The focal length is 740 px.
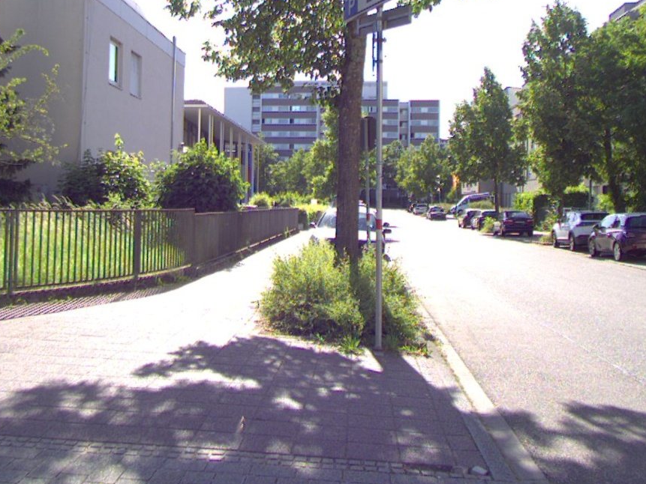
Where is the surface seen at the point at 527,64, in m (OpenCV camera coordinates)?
(8.87, -7.56, 33.71)

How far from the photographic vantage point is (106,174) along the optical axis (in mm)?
18977

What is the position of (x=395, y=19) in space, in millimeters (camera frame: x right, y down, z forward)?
(712, -2145, 7436)

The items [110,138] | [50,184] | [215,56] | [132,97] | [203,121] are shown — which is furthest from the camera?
[203,121]

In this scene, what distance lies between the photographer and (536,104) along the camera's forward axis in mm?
34394

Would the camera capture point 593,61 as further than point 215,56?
Yes

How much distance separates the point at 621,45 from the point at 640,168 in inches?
359

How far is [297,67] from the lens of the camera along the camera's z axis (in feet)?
41.1

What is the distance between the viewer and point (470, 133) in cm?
4945

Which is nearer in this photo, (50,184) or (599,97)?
(50,184)

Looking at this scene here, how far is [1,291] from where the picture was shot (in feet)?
30.6

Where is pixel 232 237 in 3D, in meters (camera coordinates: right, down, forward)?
(-2.28, -0.11, 18.35)

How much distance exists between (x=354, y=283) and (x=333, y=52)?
3.38 metres

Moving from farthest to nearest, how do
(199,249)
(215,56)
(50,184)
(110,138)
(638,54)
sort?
1. (638,54)
2. (110,138)
3. (50,184)
4. (199,249)
5. (215,56)

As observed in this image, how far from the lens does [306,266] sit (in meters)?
8.94

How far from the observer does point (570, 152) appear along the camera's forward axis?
110 ft

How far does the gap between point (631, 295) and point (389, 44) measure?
7872 mm

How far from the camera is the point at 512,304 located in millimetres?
11727

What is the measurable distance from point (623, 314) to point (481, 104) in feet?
125

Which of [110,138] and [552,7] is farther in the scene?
[552,7]

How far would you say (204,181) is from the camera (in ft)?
61.1

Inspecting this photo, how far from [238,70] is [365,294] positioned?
4668mm

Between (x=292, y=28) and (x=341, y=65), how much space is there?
1.02 meters
